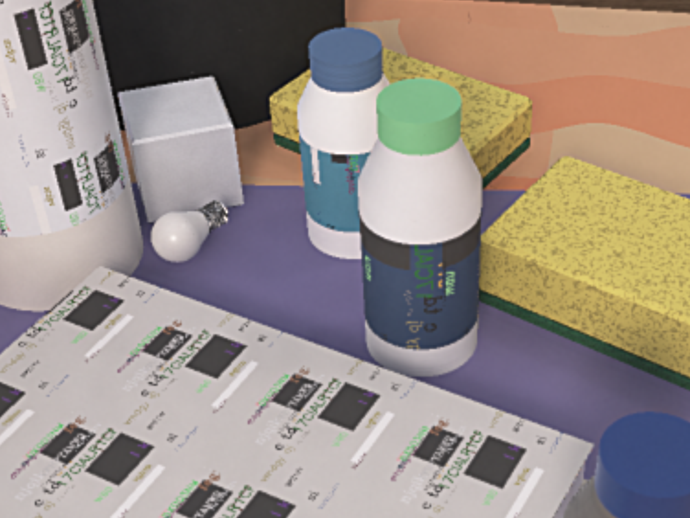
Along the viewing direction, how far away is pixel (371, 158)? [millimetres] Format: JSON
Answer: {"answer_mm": 442}
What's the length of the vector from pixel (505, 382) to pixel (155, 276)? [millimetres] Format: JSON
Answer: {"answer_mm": 166}
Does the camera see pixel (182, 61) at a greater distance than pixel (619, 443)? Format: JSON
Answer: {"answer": true}
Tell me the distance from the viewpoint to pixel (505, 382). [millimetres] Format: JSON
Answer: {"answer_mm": 476}
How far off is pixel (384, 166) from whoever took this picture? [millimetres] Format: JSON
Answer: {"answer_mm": 433}
